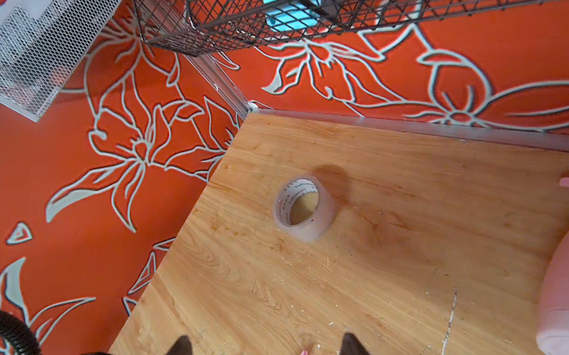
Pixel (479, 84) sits 35.6cm from the camera.
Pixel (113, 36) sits 51.8cm from the camera.
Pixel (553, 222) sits 30.1cm from the camera.
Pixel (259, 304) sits 43.3cm from the camera.
